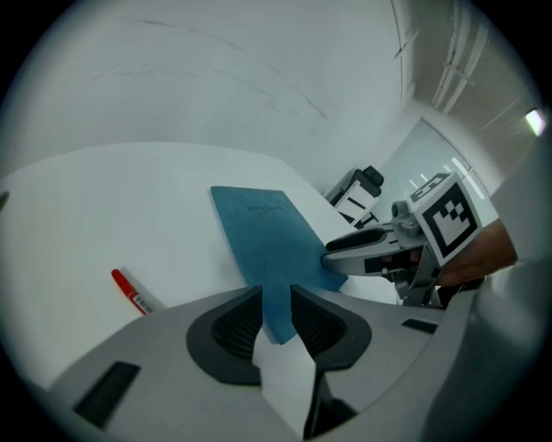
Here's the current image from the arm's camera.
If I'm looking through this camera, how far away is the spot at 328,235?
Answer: Approx. 27.0cm.
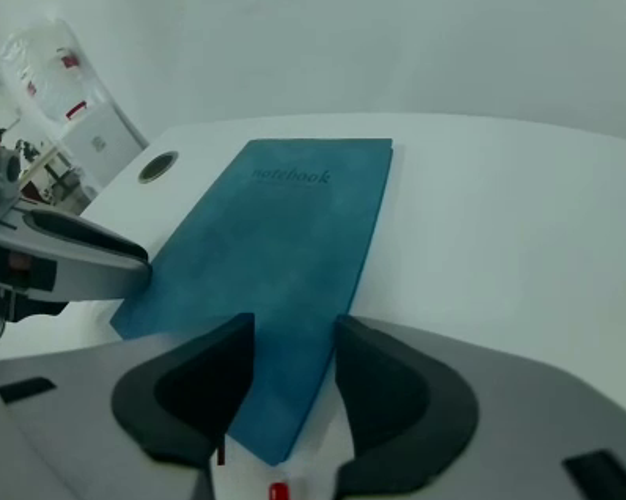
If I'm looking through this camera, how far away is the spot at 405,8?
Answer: Approx. 23.0cm.
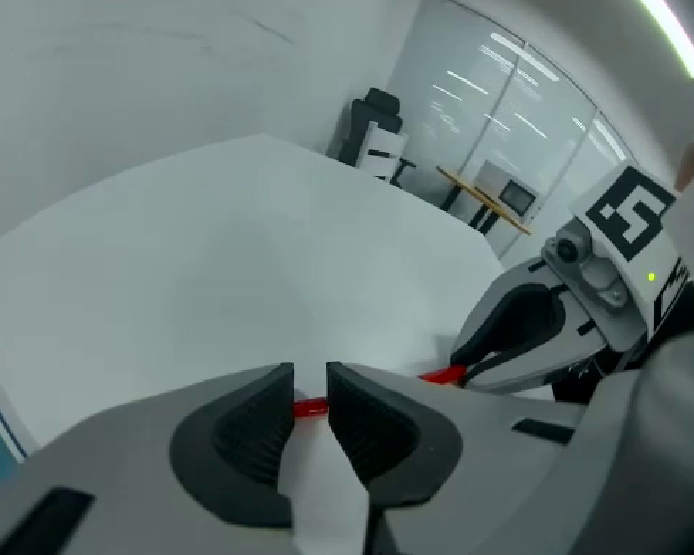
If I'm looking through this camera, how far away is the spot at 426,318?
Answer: Approx. 20.1cm.
